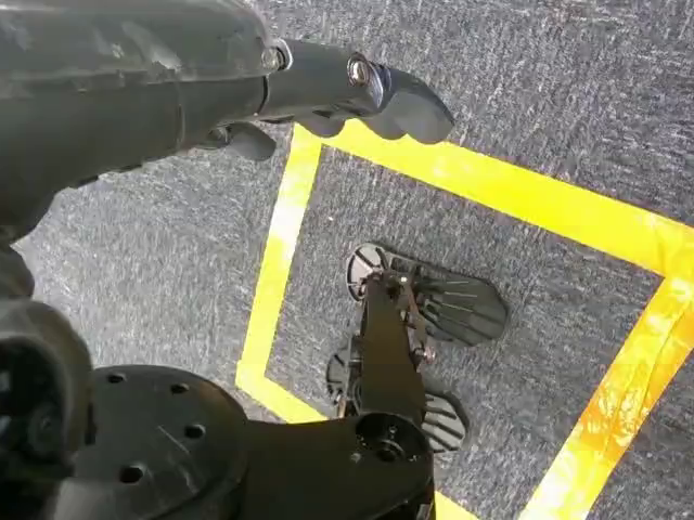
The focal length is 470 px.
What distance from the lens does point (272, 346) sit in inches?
30.79

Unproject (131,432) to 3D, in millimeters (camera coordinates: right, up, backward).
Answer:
(-90, -72, -190)

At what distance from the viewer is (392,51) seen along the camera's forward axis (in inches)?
22.24

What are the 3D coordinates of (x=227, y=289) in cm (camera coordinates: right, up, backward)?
(-21.0, -5.2, -80.9)

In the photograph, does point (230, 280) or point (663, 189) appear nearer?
point (663, 189)

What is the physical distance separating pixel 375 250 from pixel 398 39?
26.3 centimetres

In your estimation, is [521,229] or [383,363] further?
[521,229]

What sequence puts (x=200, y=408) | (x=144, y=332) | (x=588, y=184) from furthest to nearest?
(x=144, y=332), (x=588, y=184), (x=200, y=408)

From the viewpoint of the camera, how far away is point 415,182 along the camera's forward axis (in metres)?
0.588

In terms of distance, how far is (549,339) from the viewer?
54.4 cm

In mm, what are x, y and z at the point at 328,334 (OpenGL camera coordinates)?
(-30, -114, -713)

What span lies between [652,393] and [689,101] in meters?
0.300

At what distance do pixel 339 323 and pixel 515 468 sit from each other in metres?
0.303

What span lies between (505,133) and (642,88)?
5.19 inches

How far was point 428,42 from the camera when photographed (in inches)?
21.35

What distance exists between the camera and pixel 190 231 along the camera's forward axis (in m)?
0.826

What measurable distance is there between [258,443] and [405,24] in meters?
0.498

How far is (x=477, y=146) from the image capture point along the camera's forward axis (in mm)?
540

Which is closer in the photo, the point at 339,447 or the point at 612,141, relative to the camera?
the point at 339,447

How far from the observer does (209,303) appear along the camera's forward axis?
83.8 cm

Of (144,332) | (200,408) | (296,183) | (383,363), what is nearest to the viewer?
(200,408)

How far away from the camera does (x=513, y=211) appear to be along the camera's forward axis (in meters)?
0.536

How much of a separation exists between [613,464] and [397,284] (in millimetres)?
322
